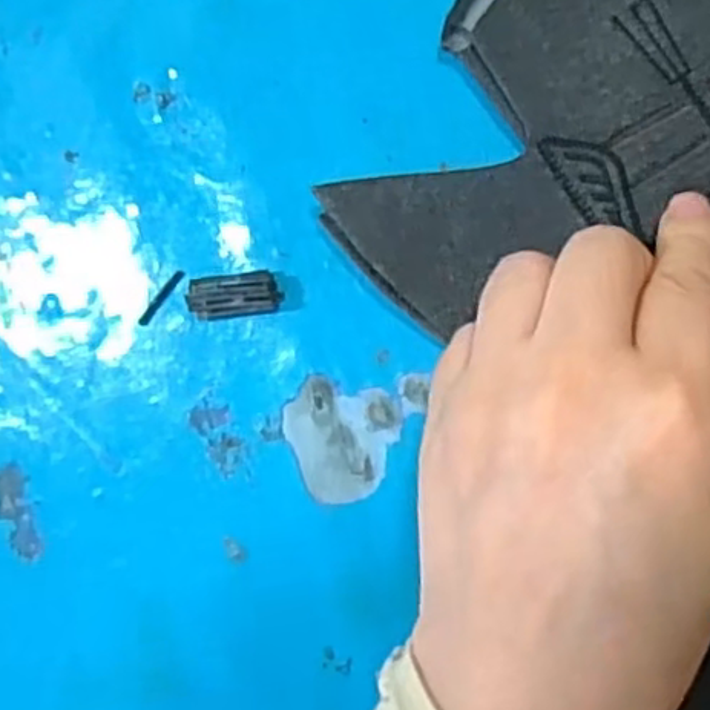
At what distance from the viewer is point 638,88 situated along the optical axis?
0.826ft

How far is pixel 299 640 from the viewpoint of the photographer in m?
0.289

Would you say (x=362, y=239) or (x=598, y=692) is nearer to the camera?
(x=598, y=692)

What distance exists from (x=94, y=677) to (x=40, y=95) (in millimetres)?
177

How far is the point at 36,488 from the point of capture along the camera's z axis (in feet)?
1.012

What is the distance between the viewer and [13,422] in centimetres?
30.9

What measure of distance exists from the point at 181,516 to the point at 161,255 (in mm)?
78

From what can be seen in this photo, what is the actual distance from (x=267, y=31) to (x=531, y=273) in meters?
0.120

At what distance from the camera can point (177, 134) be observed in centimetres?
29.5

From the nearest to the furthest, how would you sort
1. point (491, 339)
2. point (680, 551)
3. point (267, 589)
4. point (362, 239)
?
point (680, 551) → point (491, 339) → point (362, 239) → point (267, 589)

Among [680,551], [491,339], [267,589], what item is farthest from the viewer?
[267,589]

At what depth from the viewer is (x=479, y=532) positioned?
0.213 meters

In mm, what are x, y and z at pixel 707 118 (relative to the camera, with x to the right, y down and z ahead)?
(99, -67, 248)

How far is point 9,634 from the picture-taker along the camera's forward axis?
31.0cm

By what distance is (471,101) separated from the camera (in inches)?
10.64

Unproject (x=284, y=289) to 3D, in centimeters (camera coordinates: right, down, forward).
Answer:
(-2.0, -2.0, 28.6)

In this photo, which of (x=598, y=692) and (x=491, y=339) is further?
(x=491, y=339)

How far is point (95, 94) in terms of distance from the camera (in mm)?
299

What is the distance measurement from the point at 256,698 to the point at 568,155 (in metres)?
0.182

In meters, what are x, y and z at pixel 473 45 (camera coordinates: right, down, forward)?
(0.034, -0.090, 0.261)

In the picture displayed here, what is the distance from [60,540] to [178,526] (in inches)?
1.45

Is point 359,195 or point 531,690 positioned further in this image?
point 359,195

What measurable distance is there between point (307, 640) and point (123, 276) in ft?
0.398
